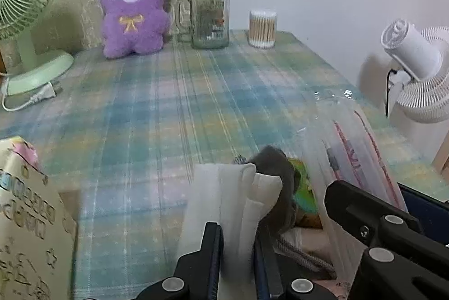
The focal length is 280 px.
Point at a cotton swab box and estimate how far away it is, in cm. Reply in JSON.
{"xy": [262, 28], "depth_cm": 49.9}
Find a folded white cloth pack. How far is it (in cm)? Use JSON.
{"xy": [231, 205], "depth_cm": 11.2}
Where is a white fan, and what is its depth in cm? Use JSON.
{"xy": [429, 69], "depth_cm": 54.2}
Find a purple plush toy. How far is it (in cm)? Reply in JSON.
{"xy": [133, 6], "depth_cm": 43.0}
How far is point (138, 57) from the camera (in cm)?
48.2
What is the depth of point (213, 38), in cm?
49.1
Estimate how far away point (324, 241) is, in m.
0.183
